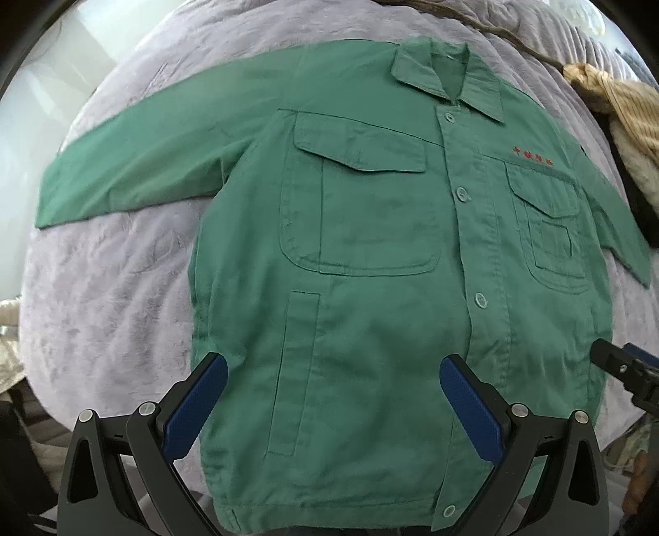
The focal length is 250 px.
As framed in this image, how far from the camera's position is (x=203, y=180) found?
0.213 m

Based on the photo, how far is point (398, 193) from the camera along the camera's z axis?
8.72 inches

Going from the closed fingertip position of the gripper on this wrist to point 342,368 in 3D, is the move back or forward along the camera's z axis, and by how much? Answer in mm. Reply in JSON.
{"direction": "forward", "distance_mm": 56}

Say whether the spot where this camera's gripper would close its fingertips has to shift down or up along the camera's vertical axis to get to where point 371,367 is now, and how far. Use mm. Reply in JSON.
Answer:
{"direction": "down", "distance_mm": 33}

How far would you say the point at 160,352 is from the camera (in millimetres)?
195

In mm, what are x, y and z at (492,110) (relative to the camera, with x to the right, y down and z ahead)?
(227, -236, 241)

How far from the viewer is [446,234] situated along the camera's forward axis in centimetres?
21.4

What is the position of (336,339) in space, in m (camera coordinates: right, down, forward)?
(0.005, 0.046, 0.191)

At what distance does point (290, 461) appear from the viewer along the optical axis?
168 mm

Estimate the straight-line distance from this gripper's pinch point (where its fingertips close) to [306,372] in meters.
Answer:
0.068

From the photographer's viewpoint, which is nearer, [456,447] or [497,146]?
[456,447]

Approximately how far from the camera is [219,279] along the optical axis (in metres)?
0.193

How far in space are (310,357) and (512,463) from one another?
160 mm

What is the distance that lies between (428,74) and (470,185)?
175 millimetres

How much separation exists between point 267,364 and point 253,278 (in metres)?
0.068

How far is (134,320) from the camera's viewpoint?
0.196 m

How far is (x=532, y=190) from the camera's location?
22.5 cm

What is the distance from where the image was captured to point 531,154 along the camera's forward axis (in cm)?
23.1

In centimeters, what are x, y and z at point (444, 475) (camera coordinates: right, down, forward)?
(10.5, 17.9, 16.5)

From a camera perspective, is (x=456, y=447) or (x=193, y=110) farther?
(x=193, y=110)

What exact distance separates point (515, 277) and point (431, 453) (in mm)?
185

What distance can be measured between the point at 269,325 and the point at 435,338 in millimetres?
134

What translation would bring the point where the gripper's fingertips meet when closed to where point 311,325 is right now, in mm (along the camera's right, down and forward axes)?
(-14, 0, 62)

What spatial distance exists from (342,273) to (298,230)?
5.0 centimetres
